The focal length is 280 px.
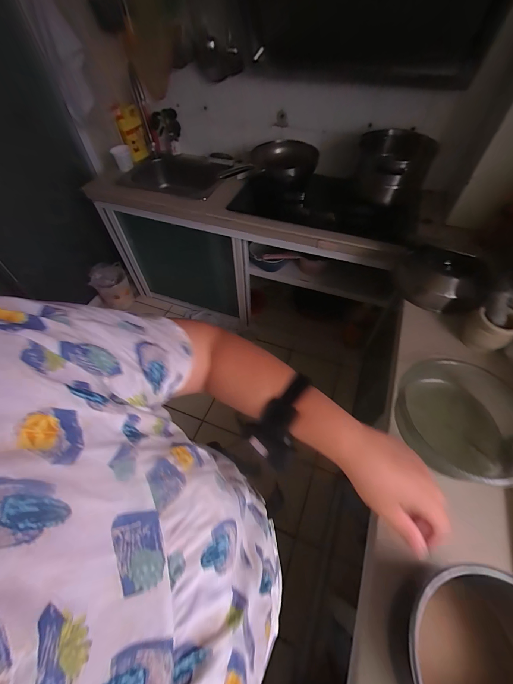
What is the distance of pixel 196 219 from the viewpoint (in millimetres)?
1202

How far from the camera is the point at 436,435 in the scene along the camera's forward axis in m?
0.637

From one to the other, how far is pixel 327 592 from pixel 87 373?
52.32 inches

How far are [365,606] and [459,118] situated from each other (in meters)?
1.648

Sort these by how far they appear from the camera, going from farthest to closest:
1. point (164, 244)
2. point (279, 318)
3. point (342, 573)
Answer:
point (279, 318) → point (164, 244) → point (342, 573)

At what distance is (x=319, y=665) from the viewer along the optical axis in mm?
917

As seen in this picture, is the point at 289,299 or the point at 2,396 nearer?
the point at 2,396

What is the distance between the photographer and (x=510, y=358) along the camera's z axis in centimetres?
77.8

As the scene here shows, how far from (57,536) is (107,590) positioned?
4.4 centimetres

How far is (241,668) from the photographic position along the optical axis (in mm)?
191

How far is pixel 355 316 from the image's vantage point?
5.393 ft

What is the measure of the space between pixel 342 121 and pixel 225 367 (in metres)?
1.450

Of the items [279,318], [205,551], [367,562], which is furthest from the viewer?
[279,318]

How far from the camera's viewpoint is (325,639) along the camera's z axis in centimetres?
96.1

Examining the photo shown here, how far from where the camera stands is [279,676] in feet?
3.052

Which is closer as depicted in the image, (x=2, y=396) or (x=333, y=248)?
(x=2, y=396)

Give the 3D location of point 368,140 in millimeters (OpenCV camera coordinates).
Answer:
(476, -855, 1175)

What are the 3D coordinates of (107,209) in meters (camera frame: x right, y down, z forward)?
(-0.743, -0.660, 1.376)

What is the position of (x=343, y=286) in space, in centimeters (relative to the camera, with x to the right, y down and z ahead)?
(46.2, -29.2, 146.5)

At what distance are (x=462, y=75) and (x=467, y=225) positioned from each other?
0.524 meters

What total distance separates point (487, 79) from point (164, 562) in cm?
165.4

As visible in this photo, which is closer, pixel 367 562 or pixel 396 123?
pixel 367 562

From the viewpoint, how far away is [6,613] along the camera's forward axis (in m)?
0.126
